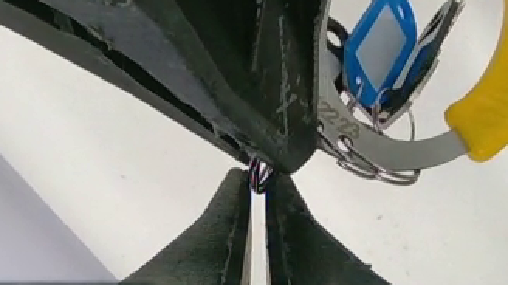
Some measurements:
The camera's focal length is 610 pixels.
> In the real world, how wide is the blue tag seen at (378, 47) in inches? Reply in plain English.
In reality, the blue tag seen at (378, 47) is 0.7 in wide.
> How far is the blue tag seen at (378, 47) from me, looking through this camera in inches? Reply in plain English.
Looking through the camera, the blue tag seen at (378, 47) is about 6.9 in away.
